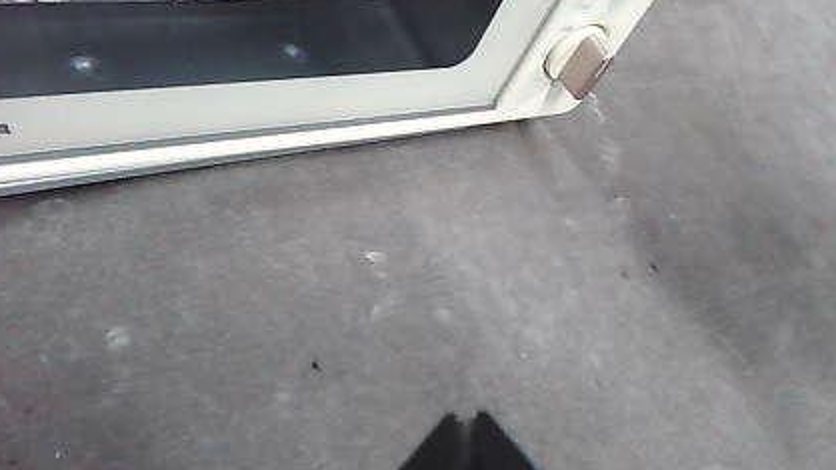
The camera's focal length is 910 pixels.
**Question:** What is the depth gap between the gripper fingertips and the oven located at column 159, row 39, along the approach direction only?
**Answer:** The forward offset of the oven located at column 159, row 39 from the gripper's fingertips along the tool axis is 24.2 cm.

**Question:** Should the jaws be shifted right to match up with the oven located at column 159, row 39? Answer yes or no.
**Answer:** no

